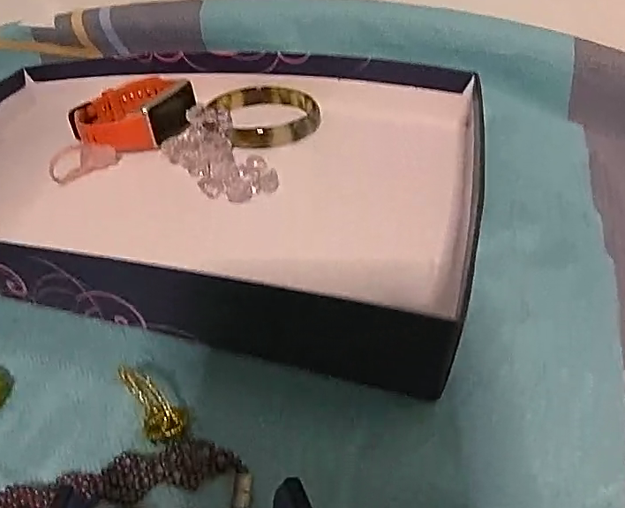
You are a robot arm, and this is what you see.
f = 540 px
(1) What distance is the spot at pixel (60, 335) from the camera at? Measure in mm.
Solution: 170 mm
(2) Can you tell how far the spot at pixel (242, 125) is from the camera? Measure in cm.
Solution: 28.4 cm
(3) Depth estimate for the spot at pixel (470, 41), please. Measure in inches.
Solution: 12.7 in
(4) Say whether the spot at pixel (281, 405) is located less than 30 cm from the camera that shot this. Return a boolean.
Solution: true
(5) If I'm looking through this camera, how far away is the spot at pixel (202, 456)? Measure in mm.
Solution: 134 mm
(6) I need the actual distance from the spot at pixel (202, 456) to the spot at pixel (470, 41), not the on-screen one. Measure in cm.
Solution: 30.1 cm
